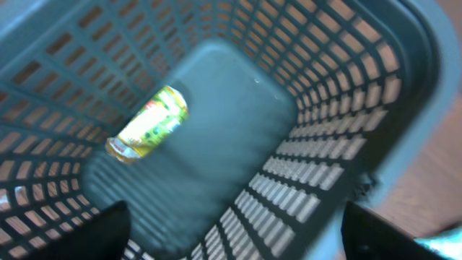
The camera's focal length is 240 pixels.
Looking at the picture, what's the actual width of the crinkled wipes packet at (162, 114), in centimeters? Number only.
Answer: 5.6
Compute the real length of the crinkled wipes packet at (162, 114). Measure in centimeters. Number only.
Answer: 13.7
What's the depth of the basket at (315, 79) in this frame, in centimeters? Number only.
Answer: 34.1
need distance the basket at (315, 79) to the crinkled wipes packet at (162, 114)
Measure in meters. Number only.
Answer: 0.236
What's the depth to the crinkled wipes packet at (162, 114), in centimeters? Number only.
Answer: 36.8
